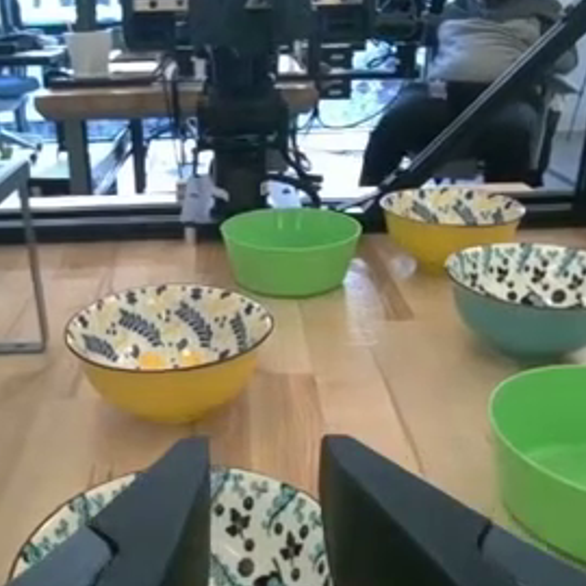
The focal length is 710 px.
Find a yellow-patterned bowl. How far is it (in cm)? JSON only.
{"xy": [168, 339], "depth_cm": 46.4}
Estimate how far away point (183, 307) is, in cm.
46.4
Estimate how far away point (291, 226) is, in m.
0.648
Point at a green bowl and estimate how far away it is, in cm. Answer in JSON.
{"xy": [278, 268], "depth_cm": 56.5}
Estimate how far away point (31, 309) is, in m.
0.580
